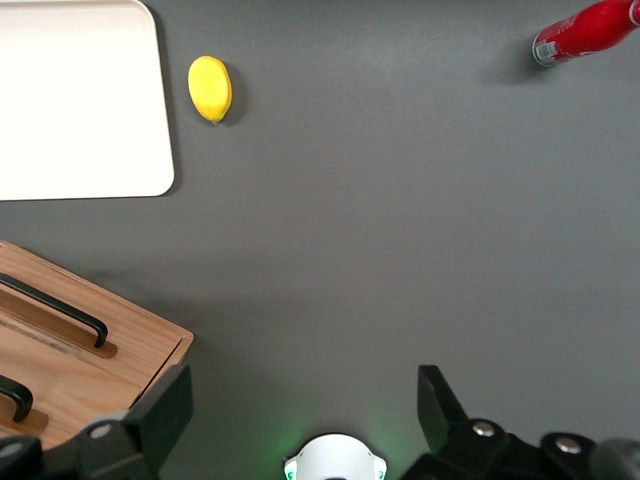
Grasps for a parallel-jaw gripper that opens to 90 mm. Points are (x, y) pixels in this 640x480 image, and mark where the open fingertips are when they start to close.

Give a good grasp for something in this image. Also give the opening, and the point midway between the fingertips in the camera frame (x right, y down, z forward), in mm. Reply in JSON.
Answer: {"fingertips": [[186, 91], [239, 90]], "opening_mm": 75, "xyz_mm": [-158, -213, 546]}

